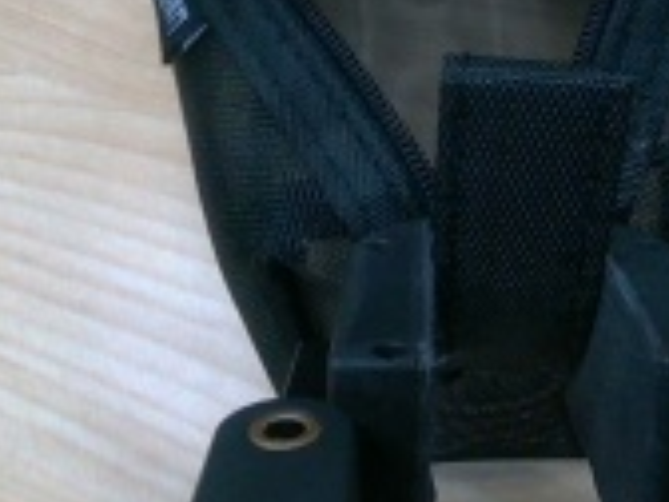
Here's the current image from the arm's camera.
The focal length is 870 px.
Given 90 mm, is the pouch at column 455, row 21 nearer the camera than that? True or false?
False
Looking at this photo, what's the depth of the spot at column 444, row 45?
219 mm
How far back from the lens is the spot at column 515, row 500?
143 mm
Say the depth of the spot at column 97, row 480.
155 mm
